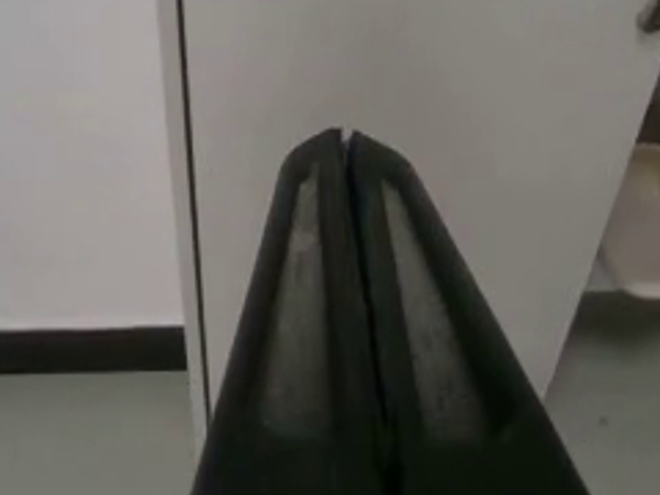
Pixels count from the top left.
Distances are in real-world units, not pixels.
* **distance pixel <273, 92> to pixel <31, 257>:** 21.3 inches
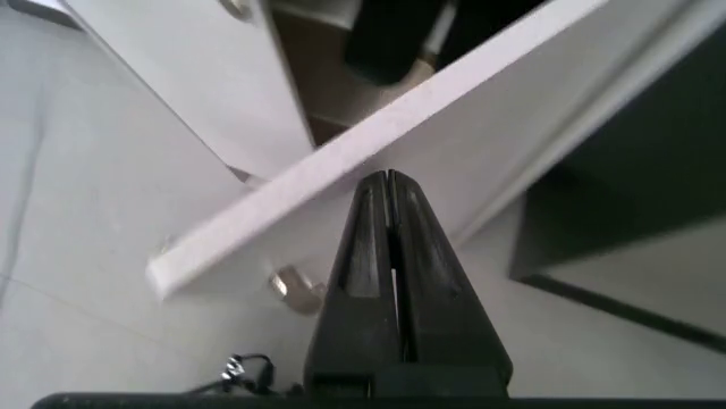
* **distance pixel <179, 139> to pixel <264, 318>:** 21.8 inches
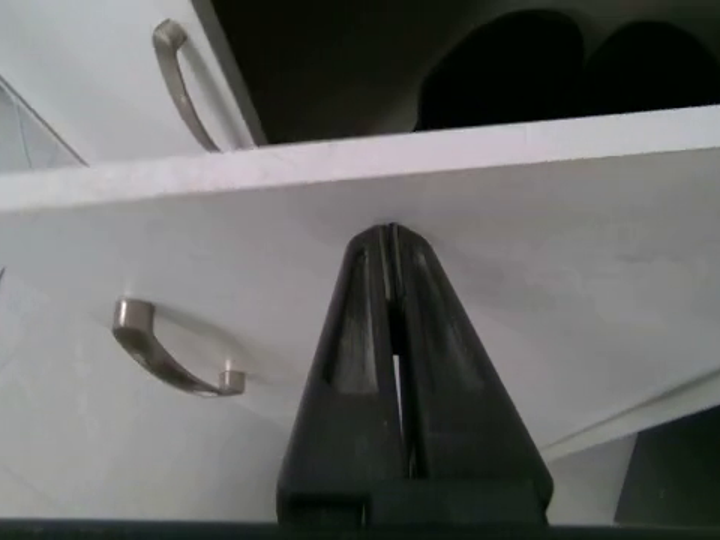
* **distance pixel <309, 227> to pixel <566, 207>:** 2.9 inches
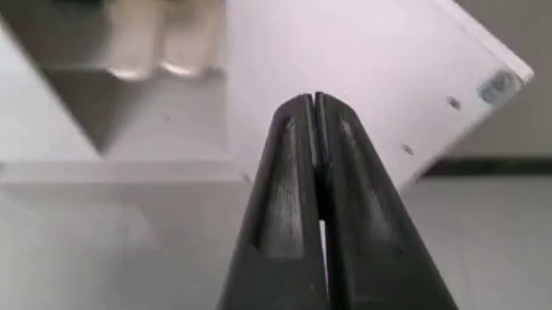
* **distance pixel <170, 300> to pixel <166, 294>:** 0.6 inches
